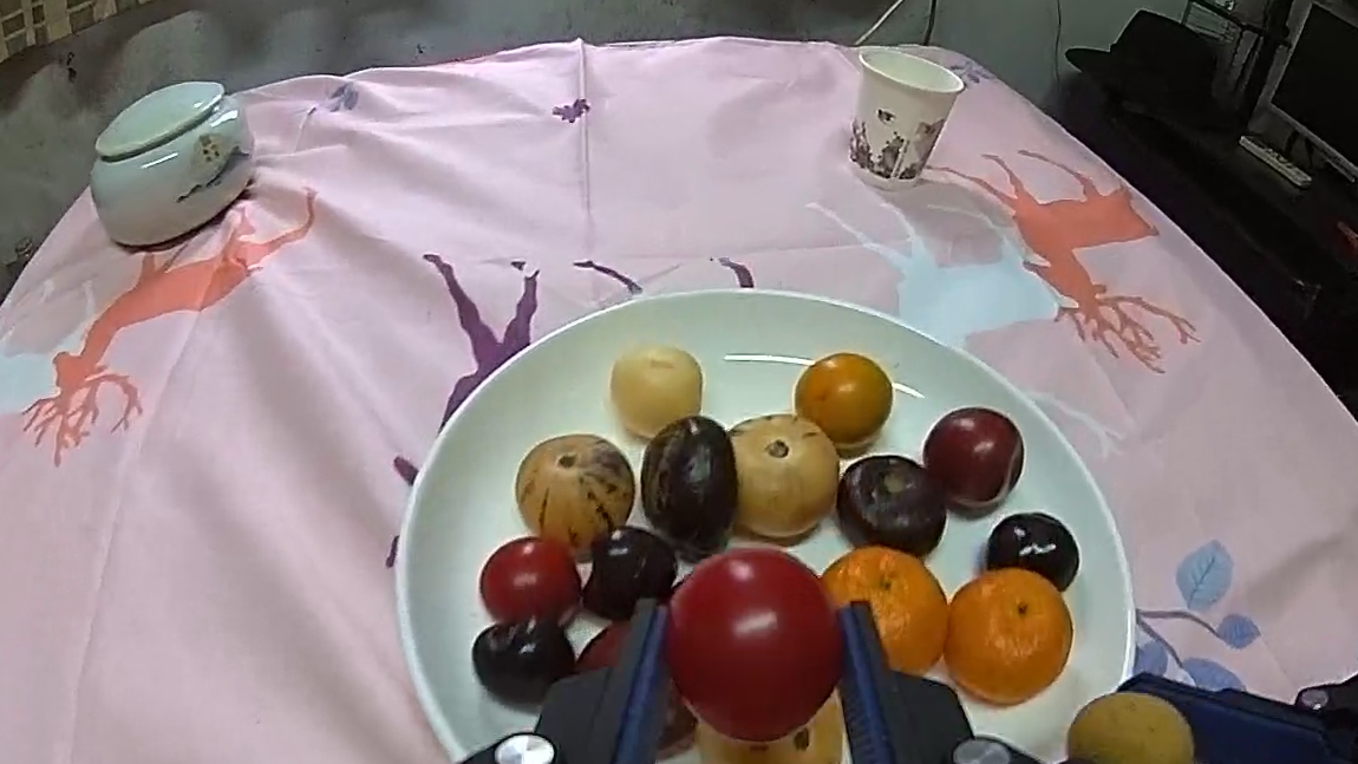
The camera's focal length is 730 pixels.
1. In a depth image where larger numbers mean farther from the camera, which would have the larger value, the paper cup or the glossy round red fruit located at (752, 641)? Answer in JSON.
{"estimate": "the paper cup"}
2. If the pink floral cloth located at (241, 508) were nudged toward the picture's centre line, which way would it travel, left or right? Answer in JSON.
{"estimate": "right"}
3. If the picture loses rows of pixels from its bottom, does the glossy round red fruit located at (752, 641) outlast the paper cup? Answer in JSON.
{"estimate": "no"}
